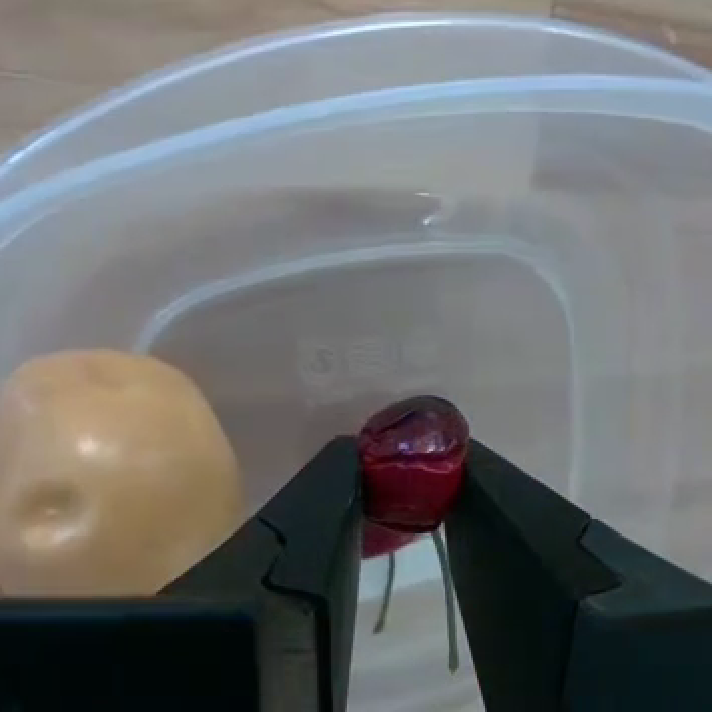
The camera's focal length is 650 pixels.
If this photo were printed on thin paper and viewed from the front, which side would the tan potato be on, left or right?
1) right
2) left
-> 2
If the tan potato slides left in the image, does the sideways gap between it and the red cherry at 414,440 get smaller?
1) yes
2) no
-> 2
